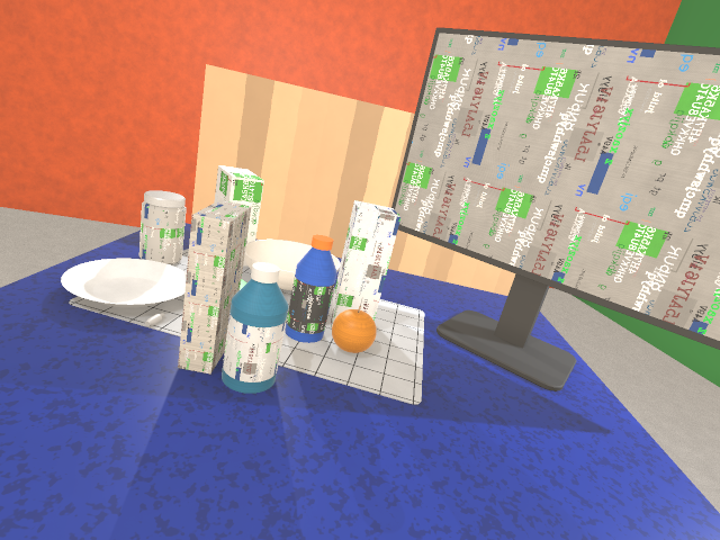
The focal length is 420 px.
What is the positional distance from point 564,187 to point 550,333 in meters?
0.343

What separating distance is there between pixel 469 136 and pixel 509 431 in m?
0.484

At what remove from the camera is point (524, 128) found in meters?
0.679

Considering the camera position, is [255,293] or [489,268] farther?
[489,268]

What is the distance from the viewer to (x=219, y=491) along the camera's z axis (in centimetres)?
35.3

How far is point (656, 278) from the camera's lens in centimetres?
60.4

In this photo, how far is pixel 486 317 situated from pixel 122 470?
0.673m

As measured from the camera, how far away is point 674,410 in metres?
2.106

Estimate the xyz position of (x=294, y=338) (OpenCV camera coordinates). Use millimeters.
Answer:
(-96, 99, 610)

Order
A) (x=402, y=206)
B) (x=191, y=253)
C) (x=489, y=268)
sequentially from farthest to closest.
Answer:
(x=489, y=268)
(x=402, y=206)
(x=191, y=253)

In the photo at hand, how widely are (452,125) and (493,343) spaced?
39.4 centimetres

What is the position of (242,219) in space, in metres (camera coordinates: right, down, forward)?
(-0.137, -0.058, 0.488)

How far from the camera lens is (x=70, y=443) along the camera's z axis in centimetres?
36.4

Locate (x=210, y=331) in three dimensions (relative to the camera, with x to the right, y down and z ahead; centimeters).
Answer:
(-16.9, 7.0, 47.5)

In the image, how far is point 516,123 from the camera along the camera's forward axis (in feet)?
2.246

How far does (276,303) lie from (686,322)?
0.570m

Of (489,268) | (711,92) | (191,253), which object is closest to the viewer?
(191,253)

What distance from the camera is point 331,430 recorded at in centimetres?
45.1

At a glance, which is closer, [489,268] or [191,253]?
[191,253]

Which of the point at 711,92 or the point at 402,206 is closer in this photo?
the point at 711,92

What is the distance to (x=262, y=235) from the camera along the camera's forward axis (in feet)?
3.940

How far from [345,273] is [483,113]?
36.7cm

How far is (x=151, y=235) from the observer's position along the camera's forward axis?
726 millimetres
